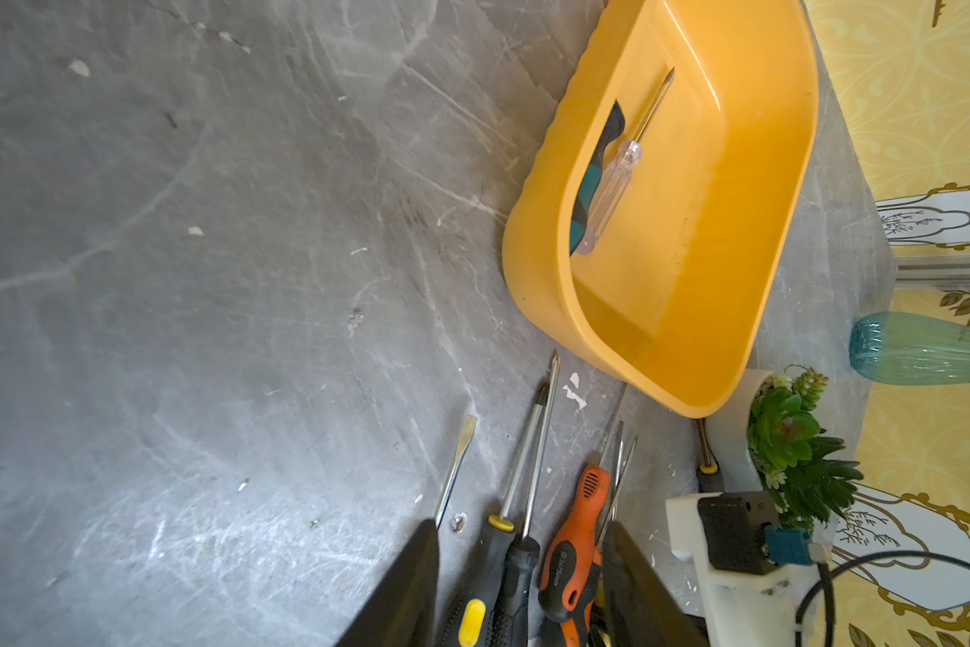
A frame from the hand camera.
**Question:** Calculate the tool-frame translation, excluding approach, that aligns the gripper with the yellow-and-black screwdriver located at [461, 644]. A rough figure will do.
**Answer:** Left: 3 cm and down: 12 cm.

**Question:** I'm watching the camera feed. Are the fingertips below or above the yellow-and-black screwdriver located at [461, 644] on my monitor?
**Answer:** Above.

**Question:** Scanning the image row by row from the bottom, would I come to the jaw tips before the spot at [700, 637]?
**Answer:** No.

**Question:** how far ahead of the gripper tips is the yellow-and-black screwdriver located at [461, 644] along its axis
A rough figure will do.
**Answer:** 4 cm.

